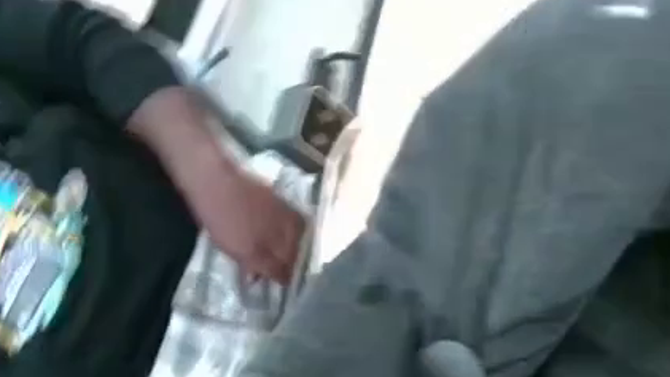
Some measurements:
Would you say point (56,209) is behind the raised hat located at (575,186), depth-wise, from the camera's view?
yep
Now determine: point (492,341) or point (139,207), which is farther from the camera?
point (139,207)
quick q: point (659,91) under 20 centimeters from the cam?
yep
